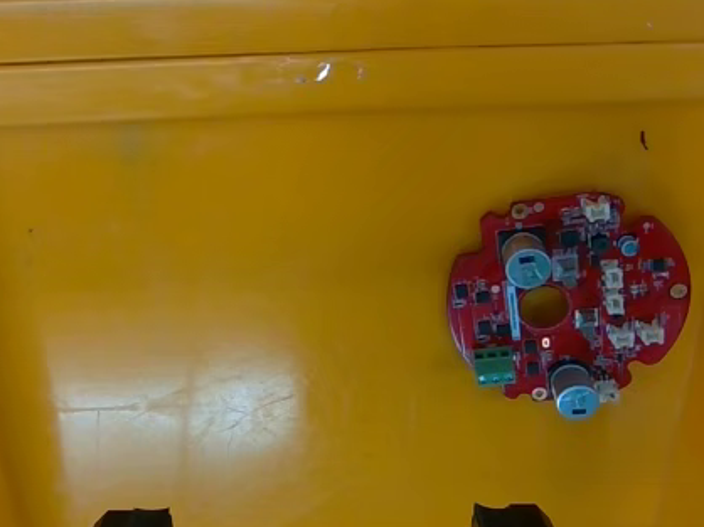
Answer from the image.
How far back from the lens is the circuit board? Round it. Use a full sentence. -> The distance from the camera to the circuit board comes out to 10 inches.
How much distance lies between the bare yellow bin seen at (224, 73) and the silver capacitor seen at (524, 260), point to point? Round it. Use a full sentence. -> The vector from the bare yellow bin seen at (224, 73) to the silver capacitor seen at (524, 260) has a length of 5 inches.
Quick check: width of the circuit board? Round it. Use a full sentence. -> From the image, the width of the circuit board is estimated at 4 inches.
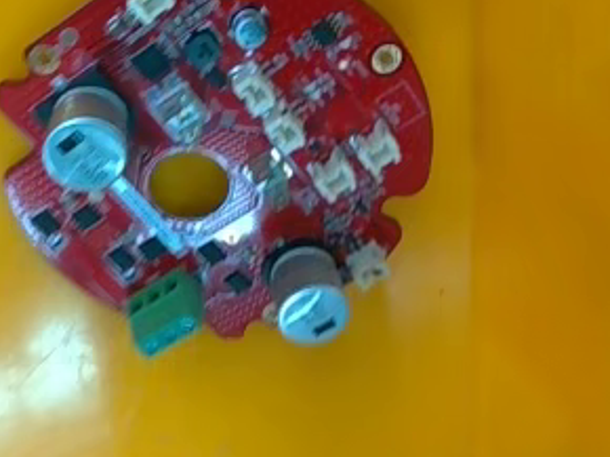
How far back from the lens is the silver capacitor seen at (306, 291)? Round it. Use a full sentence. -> The distance from the camera to the silver capacitor seen at (306, 291) comes out to 7 inches.
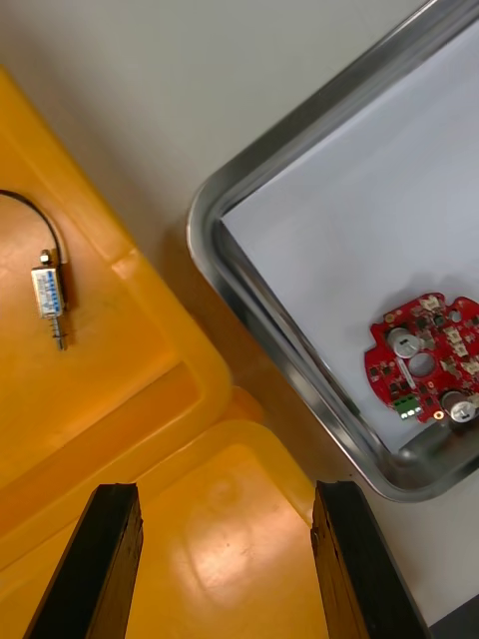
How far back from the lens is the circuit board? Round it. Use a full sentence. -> The distance from the camera to the circuit board comes out to 10 inches.
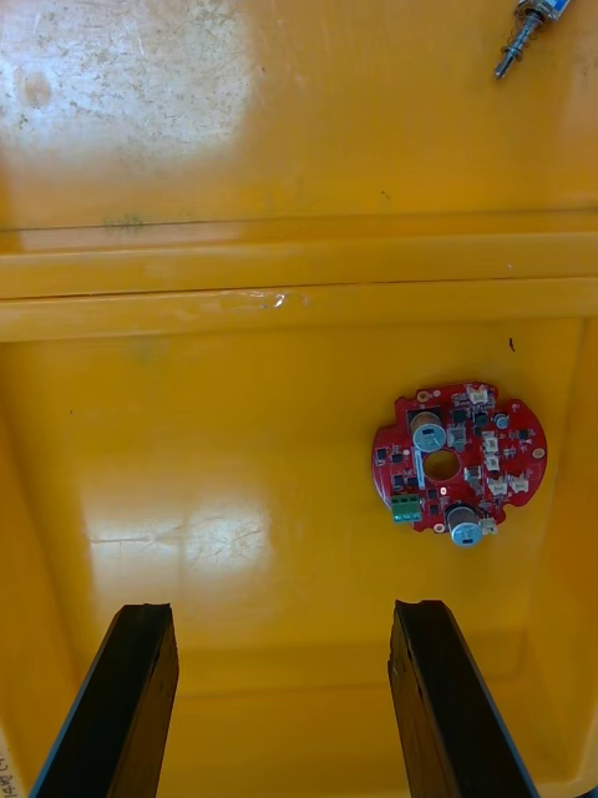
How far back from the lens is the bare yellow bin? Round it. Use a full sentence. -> The distance from the camera to the bare yellow bin comes out to 7 inches.
